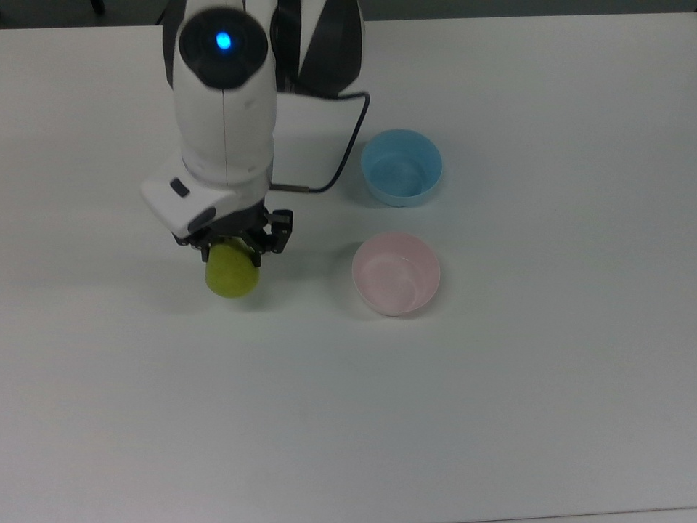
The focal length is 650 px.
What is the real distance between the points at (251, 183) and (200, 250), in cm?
20.7
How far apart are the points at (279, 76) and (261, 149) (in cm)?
7.1
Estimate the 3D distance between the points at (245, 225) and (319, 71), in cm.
18.5
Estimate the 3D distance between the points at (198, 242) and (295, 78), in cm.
25.2
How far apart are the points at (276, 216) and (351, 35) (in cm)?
22.7
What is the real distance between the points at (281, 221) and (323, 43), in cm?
22.1
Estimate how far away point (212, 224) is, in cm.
68.3
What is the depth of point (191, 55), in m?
0.500
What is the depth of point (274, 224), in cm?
73.5
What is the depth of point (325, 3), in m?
0.582
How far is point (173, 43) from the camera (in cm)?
56.5
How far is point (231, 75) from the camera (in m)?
0.500
